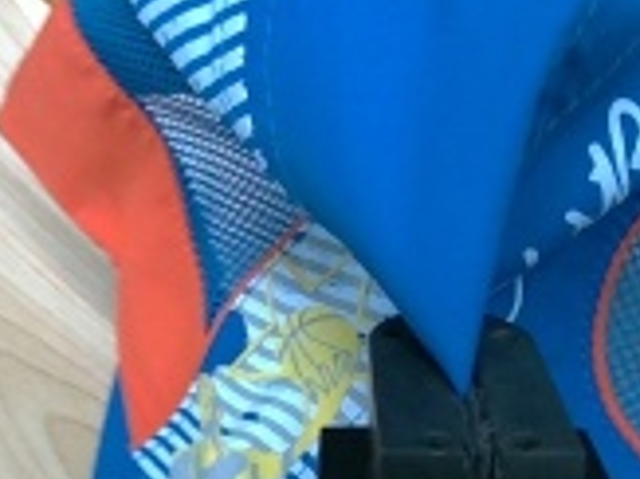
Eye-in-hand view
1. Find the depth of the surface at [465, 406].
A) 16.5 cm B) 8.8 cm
B
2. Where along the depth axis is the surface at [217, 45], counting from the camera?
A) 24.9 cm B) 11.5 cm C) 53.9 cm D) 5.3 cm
B
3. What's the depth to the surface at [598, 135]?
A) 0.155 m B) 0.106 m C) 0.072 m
B
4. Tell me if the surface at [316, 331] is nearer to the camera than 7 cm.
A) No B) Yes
A
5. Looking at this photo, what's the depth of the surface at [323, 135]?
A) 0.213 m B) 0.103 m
B
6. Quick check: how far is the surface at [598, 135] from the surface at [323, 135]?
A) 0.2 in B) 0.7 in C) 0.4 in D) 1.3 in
D
